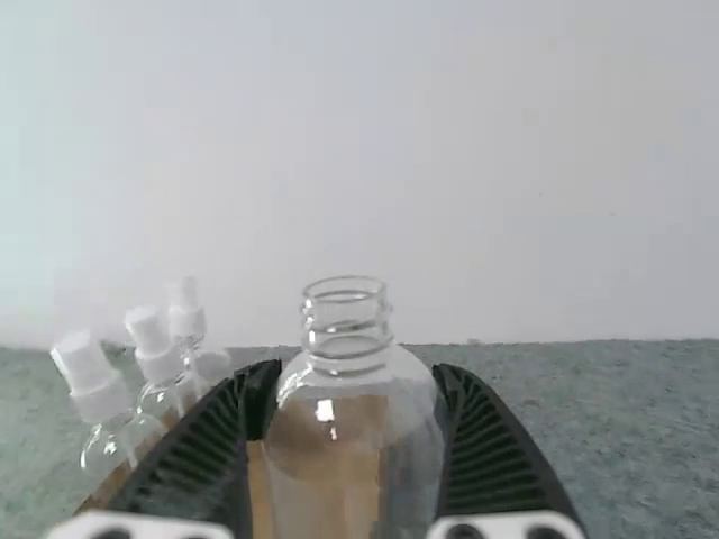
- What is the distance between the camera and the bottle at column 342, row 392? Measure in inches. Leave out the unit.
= 4.2
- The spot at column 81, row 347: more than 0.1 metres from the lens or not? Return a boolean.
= true
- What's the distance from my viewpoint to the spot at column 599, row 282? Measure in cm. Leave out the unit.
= 43.7
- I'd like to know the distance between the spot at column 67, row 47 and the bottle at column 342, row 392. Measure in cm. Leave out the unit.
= 51.1
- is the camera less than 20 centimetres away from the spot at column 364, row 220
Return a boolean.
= false
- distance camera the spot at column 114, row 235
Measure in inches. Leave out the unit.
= 20.8
